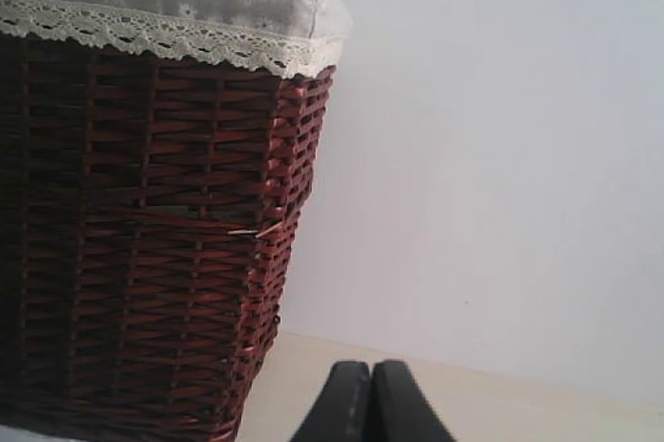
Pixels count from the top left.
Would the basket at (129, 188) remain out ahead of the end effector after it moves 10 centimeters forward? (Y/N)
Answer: Y
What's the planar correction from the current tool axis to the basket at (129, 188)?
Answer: left 15.7 centimeters and down 5.6 centimeters
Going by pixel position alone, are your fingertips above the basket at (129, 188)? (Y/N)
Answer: N
